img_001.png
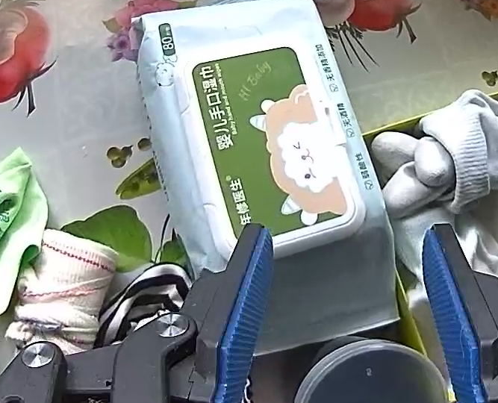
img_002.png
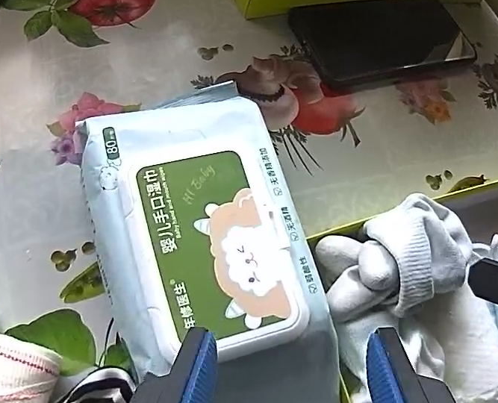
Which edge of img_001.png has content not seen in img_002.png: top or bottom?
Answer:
Bottom.
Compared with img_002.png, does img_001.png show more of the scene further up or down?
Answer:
Down.
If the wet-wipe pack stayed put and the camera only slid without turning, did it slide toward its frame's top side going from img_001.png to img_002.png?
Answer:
Yes.
